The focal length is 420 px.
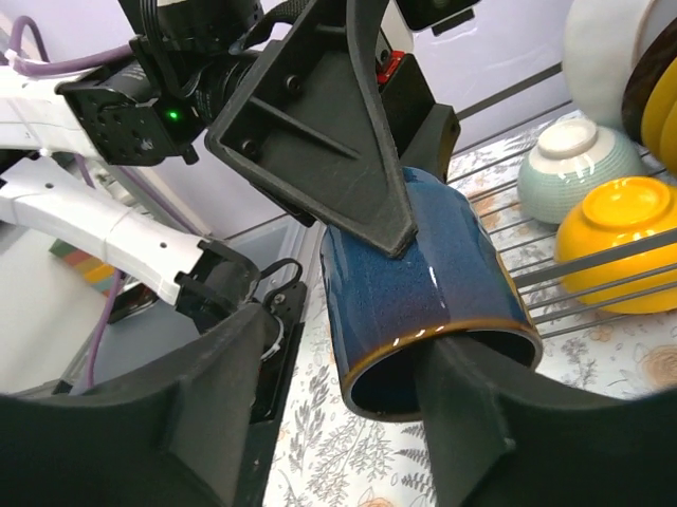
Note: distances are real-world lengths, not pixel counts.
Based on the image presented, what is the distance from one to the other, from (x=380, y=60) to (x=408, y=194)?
0.297ft

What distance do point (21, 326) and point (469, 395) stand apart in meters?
2.390

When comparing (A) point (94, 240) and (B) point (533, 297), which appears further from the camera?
(A) point (94, 240)

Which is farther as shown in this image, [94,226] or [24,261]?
[24,261]

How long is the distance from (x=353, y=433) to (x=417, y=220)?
291 millimetres

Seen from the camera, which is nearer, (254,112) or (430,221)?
(430,221)

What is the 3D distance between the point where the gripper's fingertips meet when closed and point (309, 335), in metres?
0.353

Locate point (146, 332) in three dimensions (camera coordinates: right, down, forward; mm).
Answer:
(-340, 131, 732)

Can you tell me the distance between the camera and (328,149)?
0.146m

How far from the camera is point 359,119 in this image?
5.69 inches

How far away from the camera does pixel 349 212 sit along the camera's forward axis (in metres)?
0.134

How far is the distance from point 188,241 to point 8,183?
0.166 metres

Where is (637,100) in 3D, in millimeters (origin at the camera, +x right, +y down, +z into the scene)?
(241, -127, 332)

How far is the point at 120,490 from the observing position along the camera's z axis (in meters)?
0.059

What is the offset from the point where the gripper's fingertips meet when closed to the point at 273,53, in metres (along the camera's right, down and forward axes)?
(-0.023, -0.094, 0.002)

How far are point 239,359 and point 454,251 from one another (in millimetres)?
69

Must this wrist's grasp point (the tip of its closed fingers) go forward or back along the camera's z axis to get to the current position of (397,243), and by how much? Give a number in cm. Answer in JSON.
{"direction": "back", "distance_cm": 2.7}

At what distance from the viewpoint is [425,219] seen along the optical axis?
0.132 metres

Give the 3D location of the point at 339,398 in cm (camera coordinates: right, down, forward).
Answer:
(0.0, 13.7, 40.4)

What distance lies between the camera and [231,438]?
0.347ft

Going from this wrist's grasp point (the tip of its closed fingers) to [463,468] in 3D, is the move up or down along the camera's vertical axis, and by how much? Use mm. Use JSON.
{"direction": "down", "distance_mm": 23}

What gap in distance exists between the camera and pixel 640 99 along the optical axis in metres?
0.329

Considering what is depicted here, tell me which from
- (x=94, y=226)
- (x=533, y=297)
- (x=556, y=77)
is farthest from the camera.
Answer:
(x=556, y=77)

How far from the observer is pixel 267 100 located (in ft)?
0.505

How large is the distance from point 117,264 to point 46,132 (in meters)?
0.151

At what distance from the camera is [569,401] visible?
0.063 m

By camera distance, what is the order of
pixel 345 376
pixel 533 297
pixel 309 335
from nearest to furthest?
1. pixel 345 376
2. pixel 533 297
3. pixel 309 335
